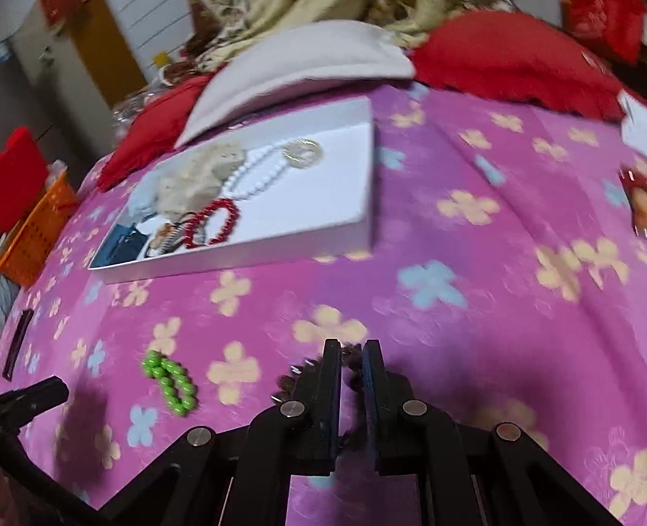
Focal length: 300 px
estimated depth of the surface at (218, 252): 0.22 m
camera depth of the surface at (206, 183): 0.31 m
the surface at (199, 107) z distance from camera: 0.47 m
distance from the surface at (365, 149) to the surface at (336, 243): 0.14 m
